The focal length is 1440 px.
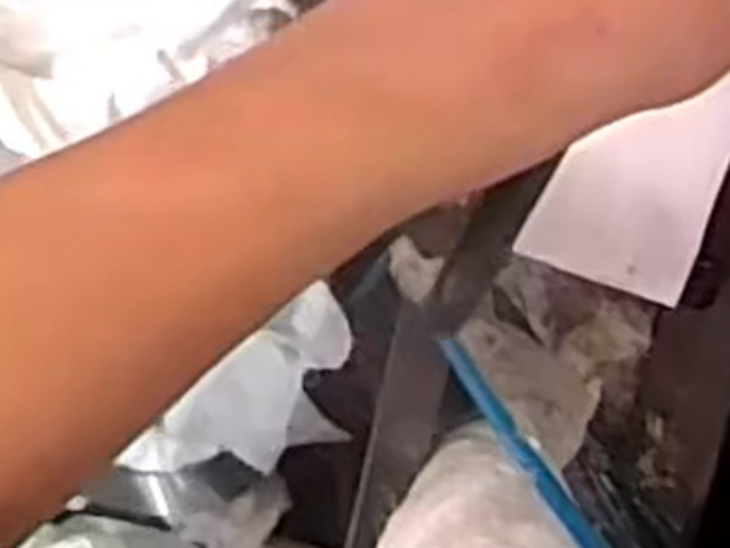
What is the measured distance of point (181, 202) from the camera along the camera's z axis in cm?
29.5

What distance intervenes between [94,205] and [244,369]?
18.6 cm

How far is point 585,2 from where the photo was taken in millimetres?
306

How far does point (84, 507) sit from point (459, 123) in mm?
278

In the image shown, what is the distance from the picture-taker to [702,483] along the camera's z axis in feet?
1.533

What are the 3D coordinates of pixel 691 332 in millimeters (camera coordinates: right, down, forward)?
(105, 19, 464)

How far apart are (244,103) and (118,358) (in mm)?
59

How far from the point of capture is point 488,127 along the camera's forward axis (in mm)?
305

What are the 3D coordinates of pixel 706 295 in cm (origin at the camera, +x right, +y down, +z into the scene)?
(10.9, 0.7, 46.3)

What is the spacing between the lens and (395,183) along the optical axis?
11.94 inches

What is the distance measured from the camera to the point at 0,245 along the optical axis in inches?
11.41

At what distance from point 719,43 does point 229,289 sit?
0.406 feet

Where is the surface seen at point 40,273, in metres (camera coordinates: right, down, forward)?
(-0.065, 0.000, 0.289)

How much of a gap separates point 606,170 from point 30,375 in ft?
0.740

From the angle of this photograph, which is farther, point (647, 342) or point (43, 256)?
point (647, 342)

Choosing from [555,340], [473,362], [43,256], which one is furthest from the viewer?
[555,340]

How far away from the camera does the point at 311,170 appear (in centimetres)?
29.9

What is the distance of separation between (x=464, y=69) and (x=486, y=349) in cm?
13.7

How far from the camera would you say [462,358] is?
0.416 metres

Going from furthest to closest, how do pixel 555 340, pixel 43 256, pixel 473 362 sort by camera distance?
pixel 555 340 > pixel 473 362 > pixel 43 256

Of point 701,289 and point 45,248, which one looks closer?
point 45,248

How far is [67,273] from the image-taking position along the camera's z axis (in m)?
0.291

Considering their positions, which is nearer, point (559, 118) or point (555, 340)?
point (559, 118)
